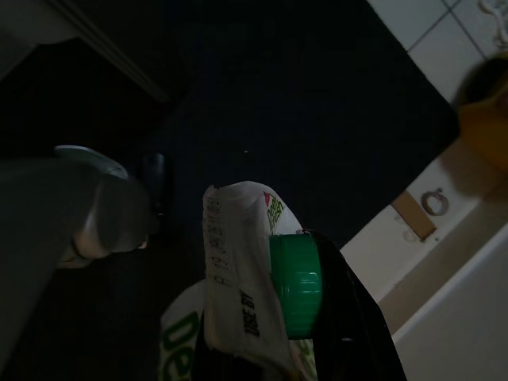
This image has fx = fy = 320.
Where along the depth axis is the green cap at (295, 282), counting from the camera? approximately 7 centimeters
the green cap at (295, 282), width approximately 1 centimeter
